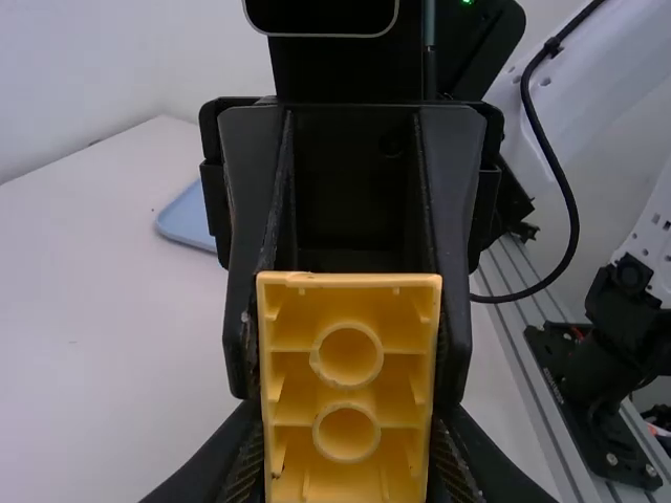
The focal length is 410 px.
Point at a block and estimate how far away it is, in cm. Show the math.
Pixel: (349, 389)
Edges: (261, 387), (433, 387)
Span in the image = 433 - 261 = 172 px
Real span ~ 3.1 cm
Depth = focal length * real span / span in the image = 410 * 3.1 / 172 = 7.4 cm
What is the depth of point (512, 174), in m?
0.241
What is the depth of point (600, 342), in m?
0.420
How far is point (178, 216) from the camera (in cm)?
54.7
